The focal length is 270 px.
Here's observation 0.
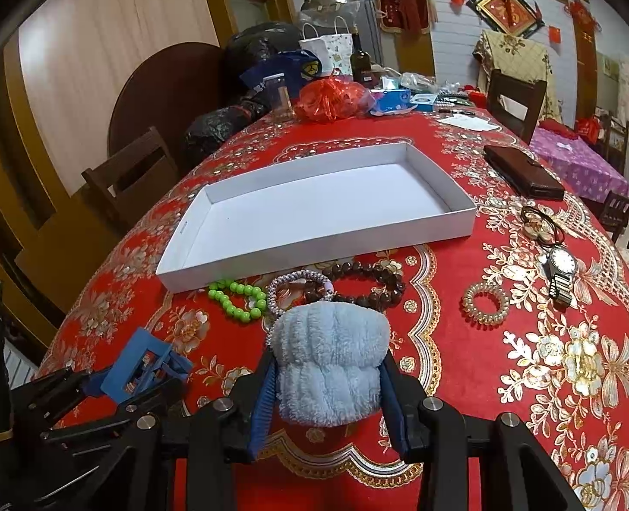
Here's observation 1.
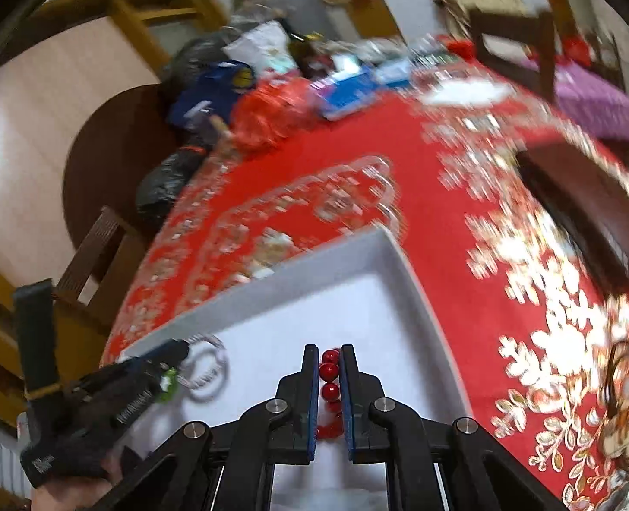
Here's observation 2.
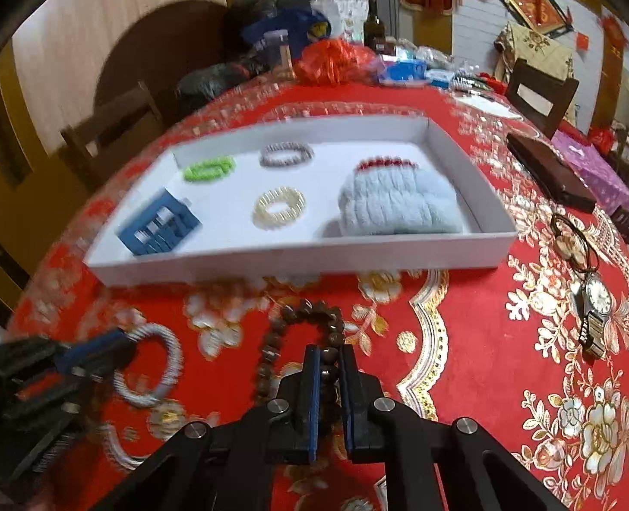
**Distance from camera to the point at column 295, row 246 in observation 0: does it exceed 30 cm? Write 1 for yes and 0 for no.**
0

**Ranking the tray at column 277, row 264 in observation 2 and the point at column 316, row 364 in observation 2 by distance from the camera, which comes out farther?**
the tray at column 277, row 264 in observation 2

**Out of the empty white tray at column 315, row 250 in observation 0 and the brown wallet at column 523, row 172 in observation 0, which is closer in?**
the empty white tray

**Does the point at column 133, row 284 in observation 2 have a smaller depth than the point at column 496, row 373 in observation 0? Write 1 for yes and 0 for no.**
0

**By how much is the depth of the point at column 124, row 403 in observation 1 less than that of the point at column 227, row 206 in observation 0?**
30 cm

